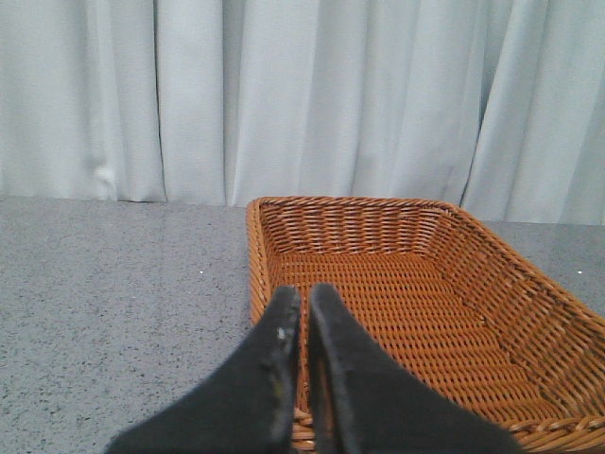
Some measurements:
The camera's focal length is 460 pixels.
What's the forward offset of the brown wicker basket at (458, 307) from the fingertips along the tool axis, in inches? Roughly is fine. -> Around 11 inches forward.
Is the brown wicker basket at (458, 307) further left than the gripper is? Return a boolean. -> False
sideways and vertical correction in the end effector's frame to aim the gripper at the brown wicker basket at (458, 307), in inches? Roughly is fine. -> Move the gripper 6 inches right and 6 inches down.
